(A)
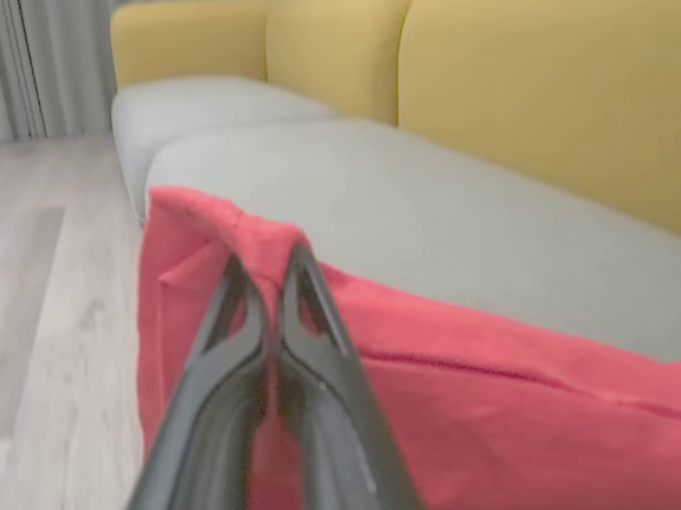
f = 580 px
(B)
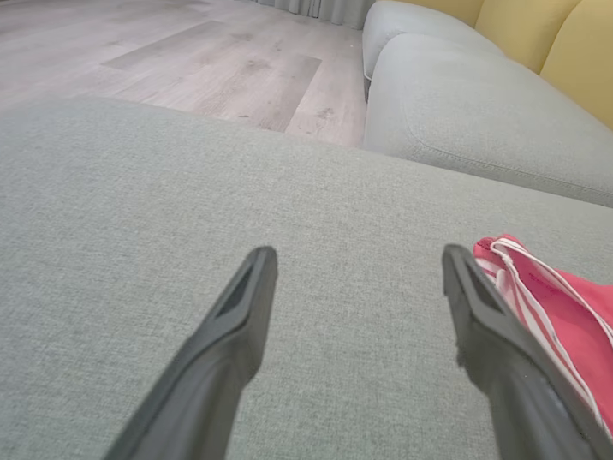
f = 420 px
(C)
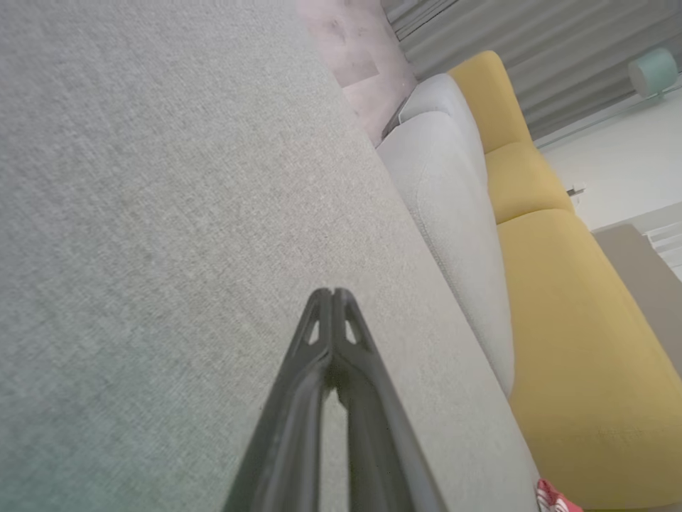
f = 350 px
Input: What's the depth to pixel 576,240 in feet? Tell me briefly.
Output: About 4.3 ft.
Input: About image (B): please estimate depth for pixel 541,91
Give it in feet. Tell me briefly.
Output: Pixel 541,91 sits about 3.3 ft away.
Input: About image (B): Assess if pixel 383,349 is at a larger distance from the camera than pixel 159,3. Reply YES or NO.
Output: NO
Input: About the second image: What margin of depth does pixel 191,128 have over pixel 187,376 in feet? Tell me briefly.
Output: Close to 1.2 ft.
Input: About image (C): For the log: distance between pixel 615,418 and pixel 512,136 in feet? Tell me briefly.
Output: About 7.6 ft apart.
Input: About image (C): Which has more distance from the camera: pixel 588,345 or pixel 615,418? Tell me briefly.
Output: Pixel 588,345, it's more distant.
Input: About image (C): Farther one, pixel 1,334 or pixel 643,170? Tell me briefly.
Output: It would be pixel 643,170.
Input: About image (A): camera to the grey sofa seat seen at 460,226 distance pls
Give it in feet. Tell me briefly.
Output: That's 2.2 ft.
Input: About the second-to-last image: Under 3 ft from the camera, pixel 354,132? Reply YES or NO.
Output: NO
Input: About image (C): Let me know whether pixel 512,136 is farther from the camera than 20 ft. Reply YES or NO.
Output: NO
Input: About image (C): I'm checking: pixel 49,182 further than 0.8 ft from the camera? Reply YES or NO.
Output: NO
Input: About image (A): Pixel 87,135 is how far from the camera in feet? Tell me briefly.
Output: Approximately 10.0 ft.
